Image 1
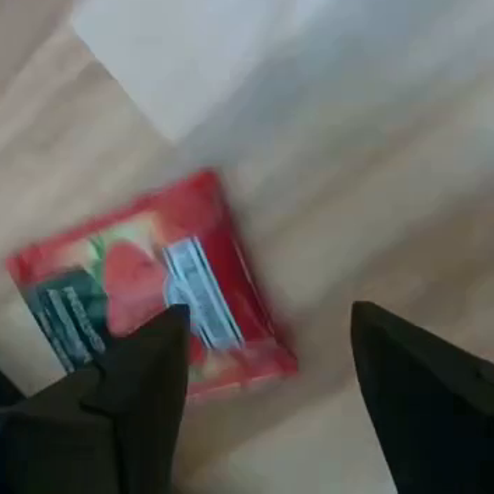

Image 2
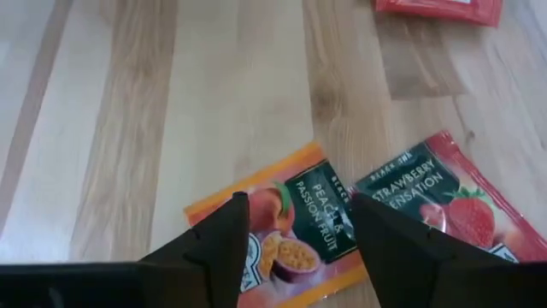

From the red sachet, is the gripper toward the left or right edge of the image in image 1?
Right
